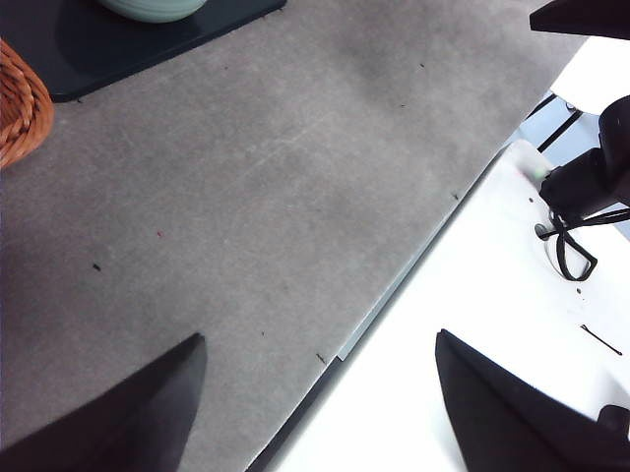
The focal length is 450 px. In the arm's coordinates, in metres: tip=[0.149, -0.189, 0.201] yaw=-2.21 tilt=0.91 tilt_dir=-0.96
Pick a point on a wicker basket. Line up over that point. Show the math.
Wicker basket: at (27, 112)
Where the gripper would land: (212, 416)
Gap right in the image ≈ -0.123 m
Gap up in the image ≈ 0.133 m
Image right, in the arm's axes = (cos(yaw), sin(yaw)) = (cos(-2.21), sin(-2.21)) = (-0.597, -0.803)
Image up, in the arm's axes = (-sin(yaw), cos(yaw)) = (0.803, -0.597)
Move = gap right × image right + gap up × image up = -0.123 × (-0.597, -0.803) + 0.133 × (0.803, -0.597) = (0.180, 0.019) m
Goal = tip + move = (0.149, -0.189) + (0.180, 0.019) = (0.329, -0.170) m
Length of the move = √(0.180² + 0.019²) = 0.181 m
Already lined up (within 0.02 m)? 0.181 ≥ 0.02, so no
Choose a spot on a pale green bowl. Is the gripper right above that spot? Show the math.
Pale green bowl: at (156, 15)
Where the gripper would land: (212, 416)
Gap right in the image ≈ -0.079 m
Gap up in the image ≈ 0.265 m
Image right, in the arm's axes = (cos(yaw), sin(yaw)) = (cos(-2.21), sin(-2.21)) = (-0.597, -0.803)
Image up, in the arm's axes = (-sin(yaw), cos(yaw)) = (0.803, -0.597)
Move = gap right × image right + gap up × image up = -0.079 × (-0.597, -0.803) + 0.265 × (0.803, -0.597) = (0.260, -0.095) m
Goal = tip + move = (0.149, -0.189) + (0.260, -0.095) = (0.409, -0.284) m
Length of the move = √(0.260² + (-0.095)²) = 0.277 m
Lined up (within 0.02 m)? 0.277 ≥ 0.02, so no
